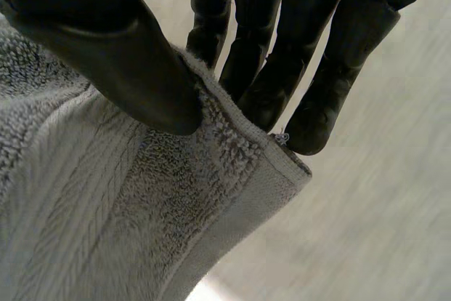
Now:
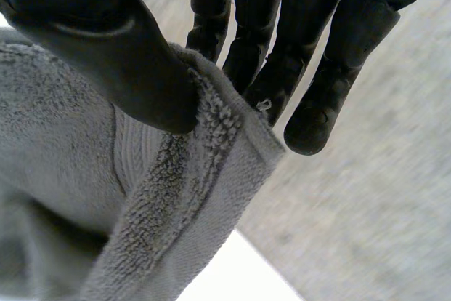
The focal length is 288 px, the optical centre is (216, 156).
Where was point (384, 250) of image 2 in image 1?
[293, 231]
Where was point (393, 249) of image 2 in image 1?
[301, 229]
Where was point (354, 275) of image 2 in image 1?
[268, 262]
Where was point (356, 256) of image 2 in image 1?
[269, 242]
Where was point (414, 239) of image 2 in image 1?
[317, 216]
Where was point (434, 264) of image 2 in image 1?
[336, 237]
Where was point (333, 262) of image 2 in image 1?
[248, 252]
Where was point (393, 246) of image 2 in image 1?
[300, 226]
